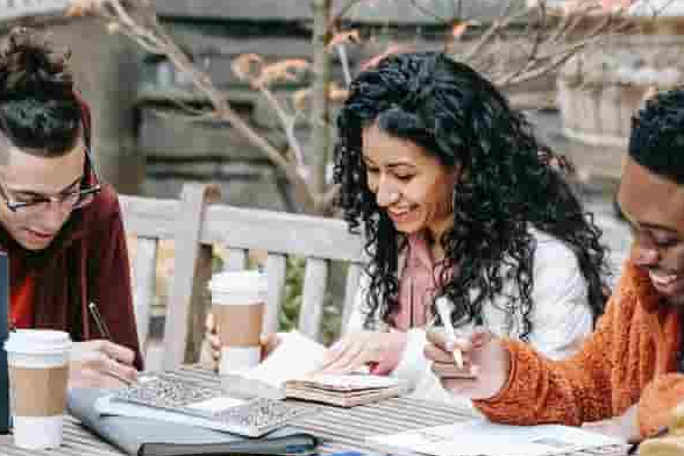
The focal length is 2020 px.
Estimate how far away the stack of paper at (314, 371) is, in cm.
362.1
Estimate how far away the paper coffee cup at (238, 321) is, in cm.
369.5
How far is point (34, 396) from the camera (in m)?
3.127
